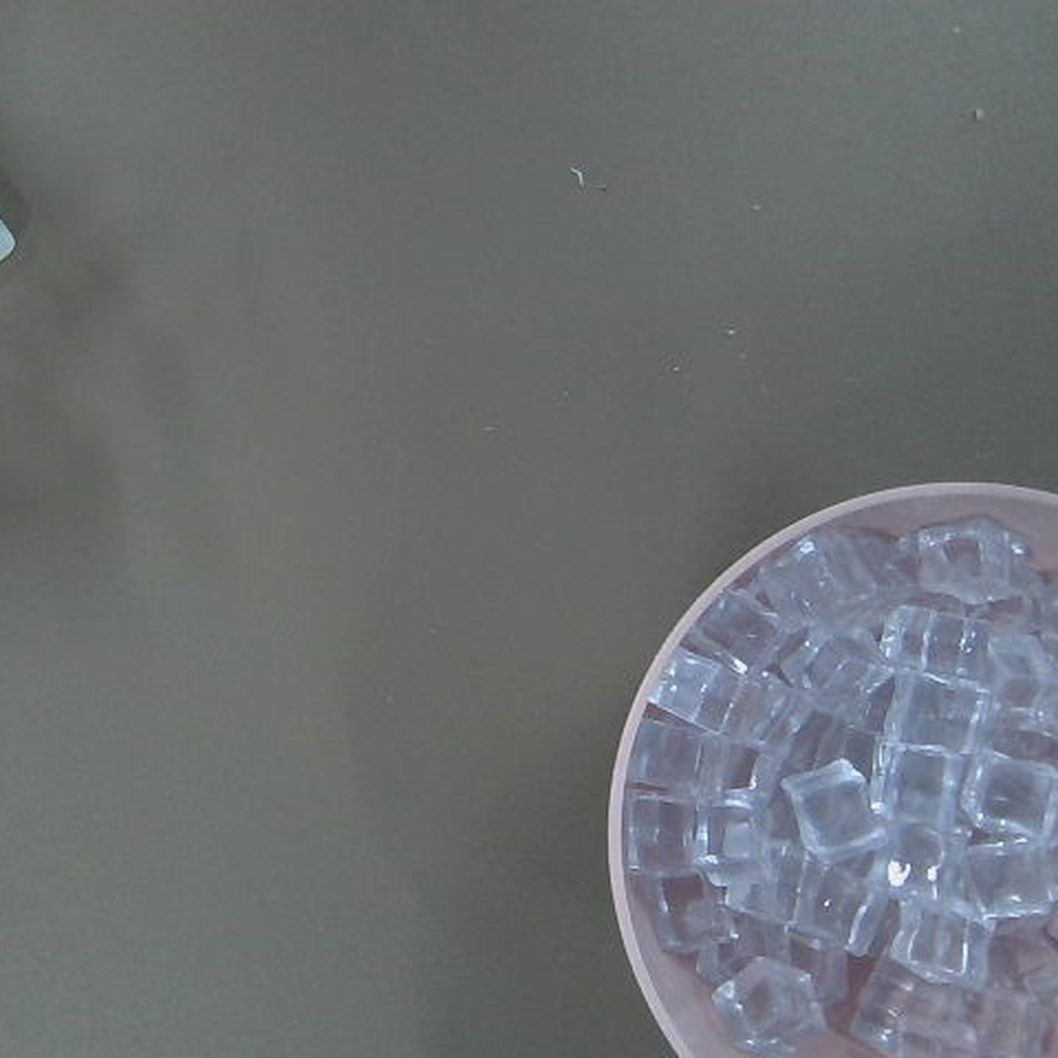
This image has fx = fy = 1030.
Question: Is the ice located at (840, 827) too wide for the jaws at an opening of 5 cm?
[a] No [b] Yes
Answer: a

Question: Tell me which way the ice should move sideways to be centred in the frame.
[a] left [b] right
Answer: a

